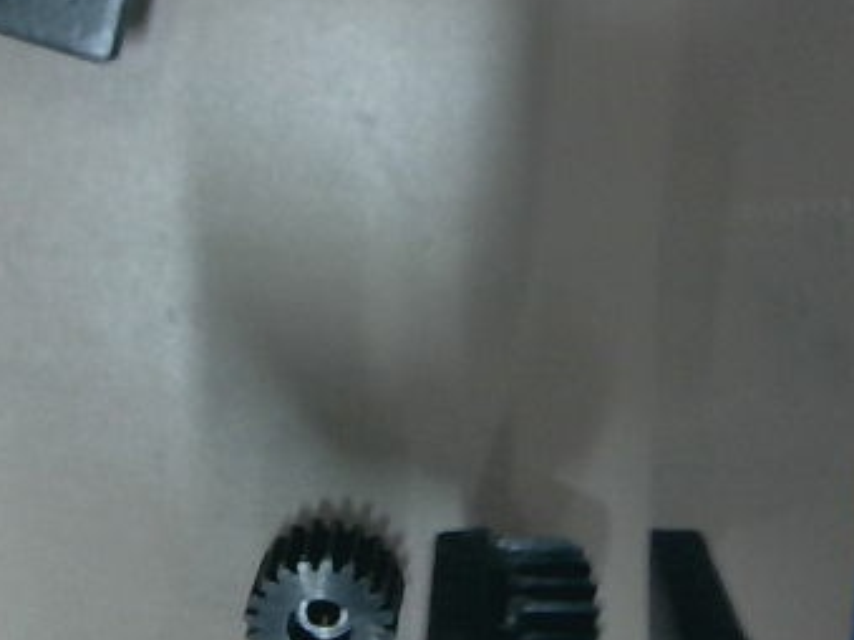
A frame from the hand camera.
What distance lies between the small dark toothed gear at (x=328, y=590) and the tips of the gripper?
1) 2 cm
2) 3 cm
2) 3 cm
